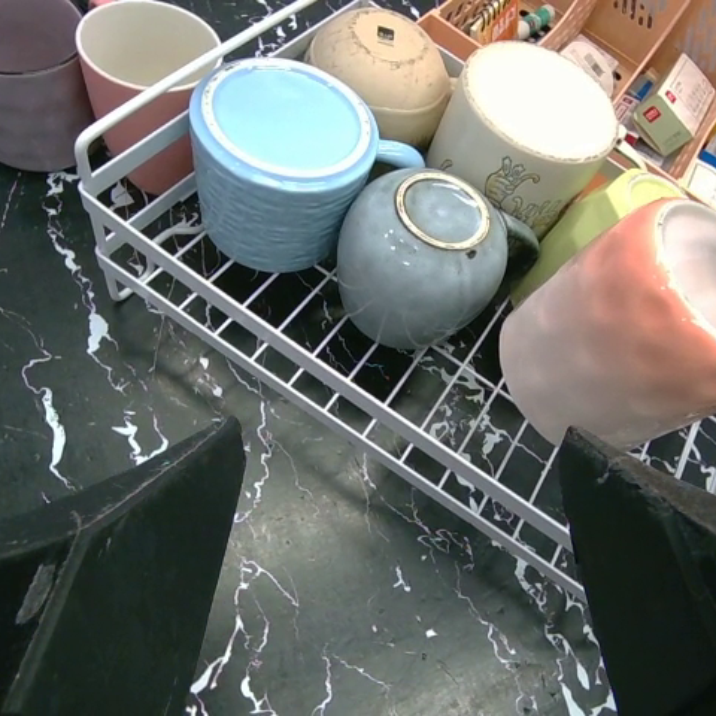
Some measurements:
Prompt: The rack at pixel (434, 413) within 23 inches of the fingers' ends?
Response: Yes.

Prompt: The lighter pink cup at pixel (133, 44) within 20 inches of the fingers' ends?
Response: Yes.

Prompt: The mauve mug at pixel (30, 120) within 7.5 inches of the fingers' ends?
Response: No.

